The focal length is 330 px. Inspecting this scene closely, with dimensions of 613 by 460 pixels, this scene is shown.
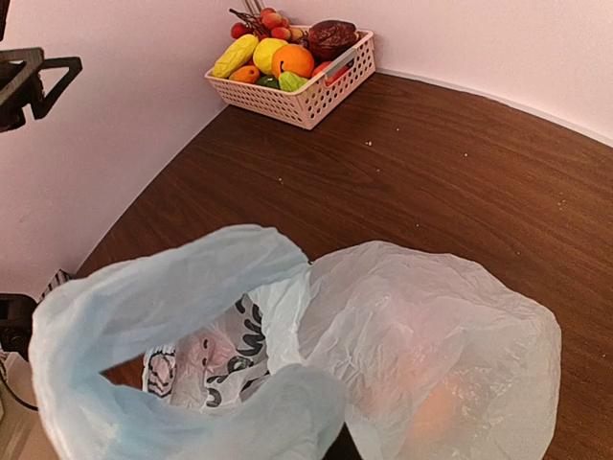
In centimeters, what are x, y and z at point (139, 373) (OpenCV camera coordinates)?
(-23.2, 19.6, 36.7)

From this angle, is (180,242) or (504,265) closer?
(504,265)

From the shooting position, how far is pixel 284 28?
1.837 feet

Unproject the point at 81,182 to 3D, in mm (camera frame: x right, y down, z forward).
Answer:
(-448, -89, 522)

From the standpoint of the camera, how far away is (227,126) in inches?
23.76

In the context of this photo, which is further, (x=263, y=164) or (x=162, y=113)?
(x=162, y=113)

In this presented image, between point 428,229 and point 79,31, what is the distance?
2.107 feet

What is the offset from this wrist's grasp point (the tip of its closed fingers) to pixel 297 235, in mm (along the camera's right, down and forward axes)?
(-19, -45, 317)

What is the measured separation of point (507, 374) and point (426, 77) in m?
0.487

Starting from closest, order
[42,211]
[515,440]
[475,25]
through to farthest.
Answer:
[515,440], [475,25], [42,211]

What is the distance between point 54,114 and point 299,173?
1.508ft

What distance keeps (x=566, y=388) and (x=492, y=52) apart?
453mm

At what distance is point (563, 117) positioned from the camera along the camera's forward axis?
0.374 metres

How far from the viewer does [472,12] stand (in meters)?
0.358

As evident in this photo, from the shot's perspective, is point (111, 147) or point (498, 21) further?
point (111, 147)

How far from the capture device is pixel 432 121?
1.460 feet

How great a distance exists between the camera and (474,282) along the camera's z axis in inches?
11.56

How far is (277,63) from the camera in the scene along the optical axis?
1.564 feet

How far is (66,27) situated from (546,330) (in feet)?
2.578

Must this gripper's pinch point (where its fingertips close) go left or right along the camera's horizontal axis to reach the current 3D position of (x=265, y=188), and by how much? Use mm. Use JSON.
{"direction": "left", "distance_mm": 68}

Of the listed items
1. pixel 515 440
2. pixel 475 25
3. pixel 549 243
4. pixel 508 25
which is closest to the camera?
pixel 515 440

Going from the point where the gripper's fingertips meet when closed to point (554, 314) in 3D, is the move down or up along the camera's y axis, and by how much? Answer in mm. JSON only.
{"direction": "down", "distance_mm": 33}

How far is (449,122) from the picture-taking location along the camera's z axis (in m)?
0.433

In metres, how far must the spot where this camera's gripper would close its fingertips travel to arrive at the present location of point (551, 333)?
0.263

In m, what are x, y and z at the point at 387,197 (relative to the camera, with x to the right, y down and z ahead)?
(0.095, -0.038, 0.398)

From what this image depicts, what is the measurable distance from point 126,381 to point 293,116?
0.476 metres

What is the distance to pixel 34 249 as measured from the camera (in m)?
0.493
